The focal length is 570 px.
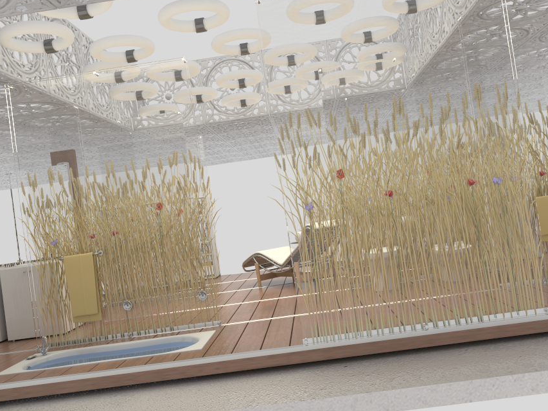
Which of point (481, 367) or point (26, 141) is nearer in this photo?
point (481, 367)

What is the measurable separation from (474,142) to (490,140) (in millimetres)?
115

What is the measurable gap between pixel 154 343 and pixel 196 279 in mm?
693

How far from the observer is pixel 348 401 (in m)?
3.46

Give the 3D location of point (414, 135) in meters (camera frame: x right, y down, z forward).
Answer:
(1.02, -0.51, 4.12)

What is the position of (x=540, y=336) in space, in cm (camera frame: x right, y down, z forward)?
(195, 95, 414)

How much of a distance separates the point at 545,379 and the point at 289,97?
2.50 metres

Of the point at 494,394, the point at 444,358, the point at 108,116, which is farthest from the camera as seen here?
the point at 108,116

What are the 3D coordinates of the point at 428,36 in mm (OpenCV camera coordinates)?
(1129, -1234, 4114)

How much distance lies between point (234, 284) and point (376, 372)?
5.06 m

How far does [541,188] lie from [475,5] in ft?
6.68

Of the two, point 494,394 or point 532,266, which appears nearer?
point 494,394

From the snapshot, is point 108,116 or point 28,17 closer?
point 108,116

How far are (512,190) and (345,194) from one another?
1194 millimetres

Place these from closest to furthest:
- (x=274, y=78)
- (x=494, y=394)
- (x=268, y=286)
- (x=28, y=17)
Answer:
(x=494, y=394) < (x=274, y=78) < (x=28, y=17) < (x=268, y=286)

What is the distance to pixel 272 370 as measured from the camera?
4252 mm

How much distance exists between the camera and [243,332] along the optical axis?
16.6 ft

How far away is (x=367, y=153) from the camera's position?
4.13 meters

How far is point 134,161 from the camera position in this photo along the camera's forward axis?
5.52 meters

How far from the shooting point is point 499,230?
407cm

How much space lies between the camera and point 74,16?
5.16 meters

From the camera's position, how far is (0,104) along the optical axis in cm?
710

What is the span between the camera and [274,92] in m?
4.18
